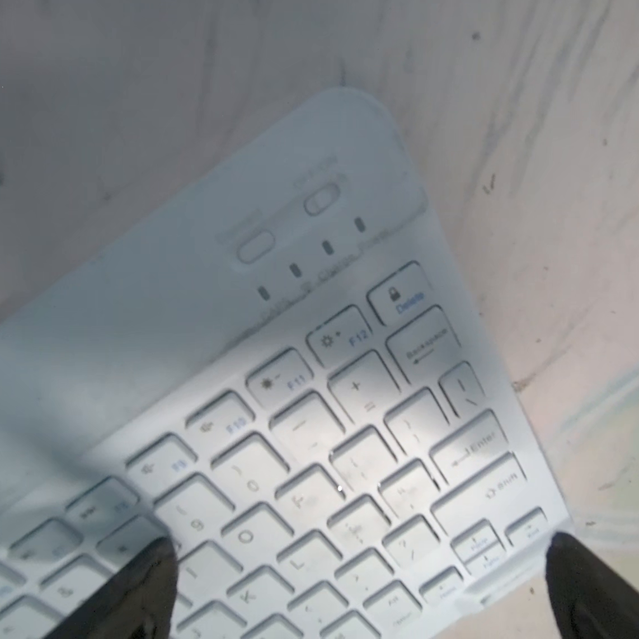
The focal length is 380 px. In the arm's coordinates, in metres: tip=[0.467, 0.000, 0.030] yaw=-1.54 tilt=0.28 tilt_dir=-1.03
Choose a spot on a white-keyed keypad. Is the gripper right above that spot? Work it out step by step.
White-keyed keypad: pixel (301, 432)
Going straight down, the gripper lands at: (352, 502)
Offset right in the image: about -0.013 m
Offset up in the image: about 0.024 m
Image right, in the arm's axes = (cos(yaw), sin(yaw)) = (cos(-1.54), sin(-1.54)) = (0.031, -1.000)
Image up, in the arm's axes = (-sin(yaw), cos(yaw)) = (1.000, 0.031)
Move = offset right * image right + offset up * image up = -0.013 * (0.031, -1.000) + 0.024 * (1.000, 0.031) = (0.024, 0.014) m
Goal = tip + move = (0.467, 0.000) + (0.024, 0.014) = (0.491, 0.014) m
Distance to move = sqrt(0.024^2 + 0.014^2) = 0.028 m
Lined up (within 0.02 m)? 0.028 >= 0.02, so no
